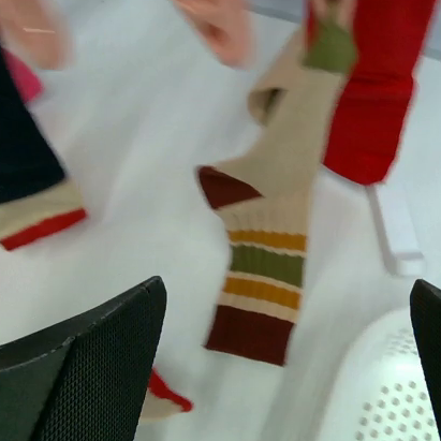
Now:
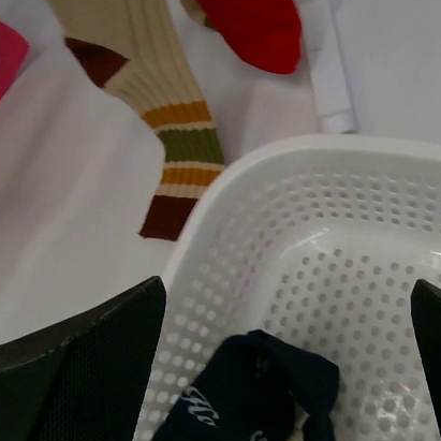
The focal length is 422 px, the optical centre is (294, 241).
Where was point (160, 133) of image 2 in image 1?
[238, 245]
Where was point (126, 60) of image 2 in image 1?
[259, 196]
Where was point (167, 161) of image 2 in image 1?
[234, 270]
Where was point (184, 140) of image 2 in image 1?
[263, 256]
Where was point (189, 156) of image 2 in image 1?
[262, 270]
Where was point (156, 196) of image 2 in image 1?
[220, 306]
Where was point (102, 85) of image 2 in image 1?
[216, 206]
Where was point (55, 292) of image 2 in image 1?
hidden
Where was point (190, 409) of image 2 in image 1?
out of view
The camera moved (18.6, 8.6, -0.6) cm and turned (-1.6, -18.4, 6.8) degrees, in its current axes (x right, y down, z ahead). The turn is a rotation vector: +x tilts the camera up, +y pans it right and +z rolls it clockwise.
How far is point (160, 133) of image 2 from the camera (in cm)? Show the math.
Same point in image 1: (238, 245)
Lens distortion: small
Without the rotation = (238, 245) rotated by (1.6, 18.4, -6.8) degrees = (375, 232)
Disparity in x = 375 - 160 = 215 px
Pixels from centre = 375 - 294 = 81 px
Depth = (focal length * move right - pixels from centre * move ahead) / disparity = (422 * 18.6 - 81 * (-0.6)) / 215 = (7849.2 - (-48.6)) / 215 = 7897.8 / 215 = 36.7 cm
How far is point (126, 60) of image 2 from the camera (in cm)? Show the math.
Same point in image 1: (259, 196)
Lens distortion: small
Without the rotation = (259, 196) rotated by (1.6, 18.4, -6.8) degrees = (390, 179)
Disparity in x = 390 - 126 = 264 px
Pixels from centre = 390 - 294 = 96 px
Depth = (focal length * move right - pixels from centre * move ahead) / disparity = (422 * 18.6 - 96 * (-0.6)) / 264 = (7849.2 - (-57.6)) / 264 = 7906.8 / 264 = 29.9 cm
